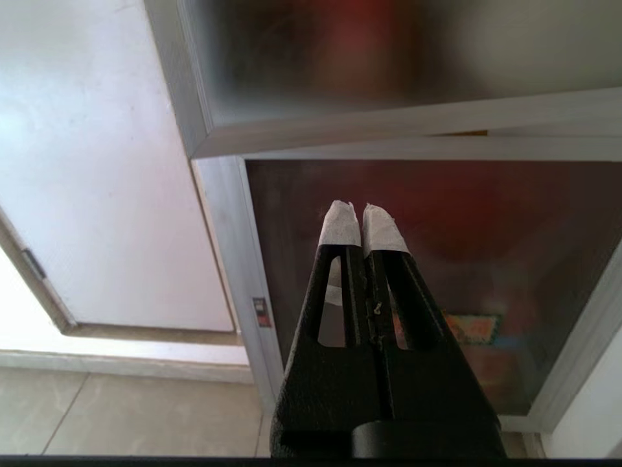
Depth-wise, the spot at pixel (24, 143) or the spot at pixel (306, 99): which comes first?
the spot at pixel (306, 99)
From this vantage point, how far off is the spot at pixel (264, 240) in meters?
0.696 m
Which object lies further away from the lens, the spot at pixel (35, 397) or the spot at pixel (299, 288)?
the spot at pixel (35, 397)
